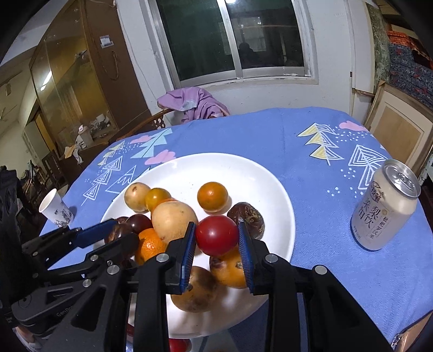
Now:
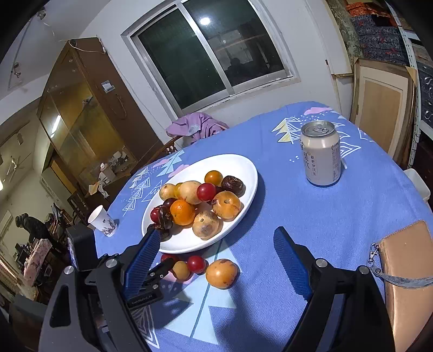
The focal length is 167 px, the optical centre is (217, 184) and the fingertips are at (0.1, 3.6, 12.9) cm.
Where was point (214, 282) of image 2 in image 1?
out of view
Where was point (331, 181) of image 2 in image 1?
[380, 247]
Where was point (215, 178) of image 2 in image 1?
[216, 197]
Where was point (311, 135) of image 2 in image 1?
[401, 191]
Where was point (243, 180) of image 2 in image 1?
[265, 217]
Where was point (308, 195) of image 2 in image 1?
[350, 260]
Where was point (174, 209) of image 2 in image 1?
[143, 249]
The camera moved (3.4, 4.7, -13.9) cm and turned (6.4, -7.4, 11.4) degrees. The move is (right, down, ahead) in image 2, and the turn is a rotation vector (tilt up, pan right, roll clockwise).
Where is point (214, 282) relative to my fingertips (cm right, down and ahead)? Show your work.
Same point in image 1: out of view, so can't triangulate
Depth by eye ≈ 17.6 cm
Right of the camera ≈ -0.4 cm
Down from the camera ≈ 11.7 cm
From the fingertips = (right, down, depth) - fingertips = (-0.4, 11.7, 17.6) - (0.1, 3.6, 12.9) = (-0.5, 8.1, 4.7) cm
Between the fingers? no
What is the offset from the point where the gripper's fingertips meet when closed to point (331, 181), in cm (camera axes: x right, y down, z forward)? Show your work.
Same point in image 1: (380, 247)
Lens distortion: too large to triangulate
Depth by eye ≈ 21.6 cm
Right of the camera ≈ 17.8 cm
Down from the camera ≈ -0.5 cm
From the fingertips = (right, down, depth) - fingertips = (17.8, -0.5, 21.6) - (0.1, 3.6, 12.9) = (17.7, -4.1, 8.7) cm
Between the fingers? no
